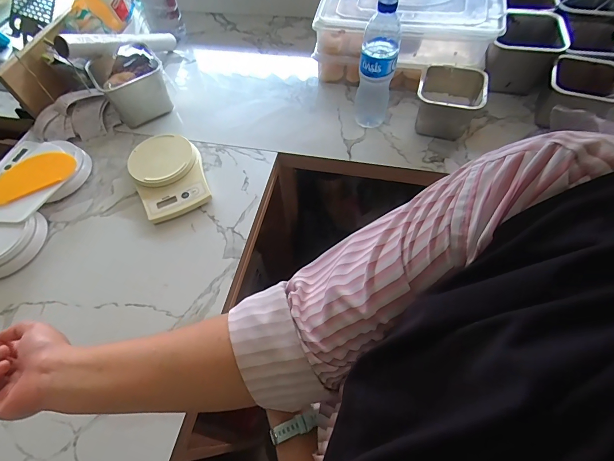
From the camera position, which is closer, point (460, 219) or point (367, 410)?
point (460, 219)

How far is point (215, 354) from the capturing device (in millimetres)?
292

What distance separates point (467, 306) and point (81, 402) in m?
0.315

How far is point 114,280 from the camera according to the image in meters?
0.549

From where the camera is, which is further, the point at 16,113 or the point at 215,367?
the point at 16,113

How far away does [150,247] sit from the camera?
573 mm

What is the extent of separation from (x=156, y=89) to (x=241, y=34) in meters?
0.366

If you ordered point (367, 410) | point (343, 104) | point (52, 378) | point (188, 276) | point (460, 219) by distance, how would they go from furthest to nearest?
point (343, 104) > point (188, 276) > point (52, 378) > point (367, 410) > point (460, 219)

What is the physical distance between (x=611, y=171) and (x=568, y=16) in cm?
74.5

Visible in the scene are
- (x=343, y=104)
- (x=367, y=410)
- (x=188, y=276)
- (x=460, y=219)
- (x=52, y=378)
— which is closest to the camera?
(x=460, y=219)

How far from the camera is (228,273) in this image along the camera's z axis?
1.795ft

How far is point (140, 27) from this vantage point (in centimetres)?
85.5

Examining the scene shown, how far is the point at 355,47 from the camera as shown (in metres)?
0.700

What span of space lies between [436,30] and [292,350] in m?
0.654

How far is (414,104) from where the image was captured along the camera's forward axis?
0.724 m

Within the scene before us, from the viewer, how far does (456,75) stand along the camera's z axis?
0.659 metres

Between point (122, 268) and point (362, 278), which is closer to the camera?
point (362, 278)

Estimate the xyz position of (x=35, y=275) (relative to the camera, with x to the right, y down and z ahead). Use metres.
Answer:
(-0.474, 0.078, 0.562)

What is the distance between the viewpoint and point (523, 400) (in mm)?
140

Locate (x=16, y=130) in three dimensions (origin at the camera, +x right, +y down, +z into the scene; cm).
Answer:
(-74.1, -25.4, 81.5)

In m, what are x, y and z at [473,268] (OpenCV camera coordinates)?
(0.096, 0.022, 0.196)

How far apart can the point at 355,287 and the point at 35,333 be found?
0.309m

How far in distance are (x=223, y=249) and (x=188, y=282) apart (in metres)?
0.078
